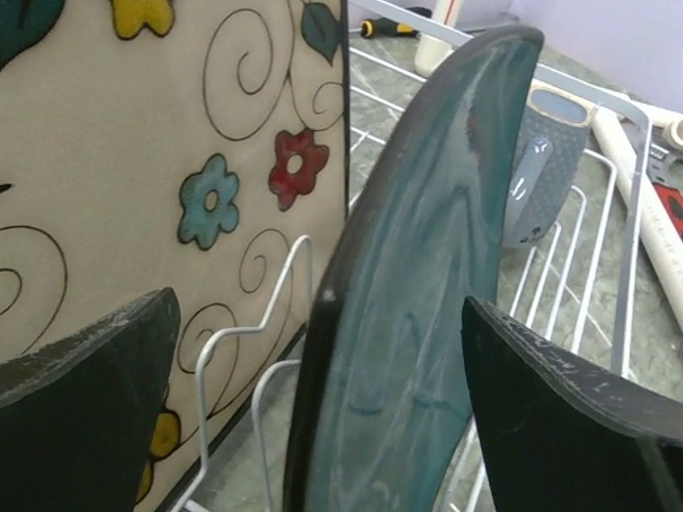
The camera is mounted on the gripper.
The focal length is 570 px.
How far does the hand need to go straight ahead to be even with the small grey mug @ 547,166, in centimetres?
16.6 centimetres.
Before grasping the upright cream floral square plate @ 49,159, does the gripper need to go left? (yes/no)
Yes.
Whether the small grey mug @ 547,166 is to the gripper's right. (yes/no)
Yes.
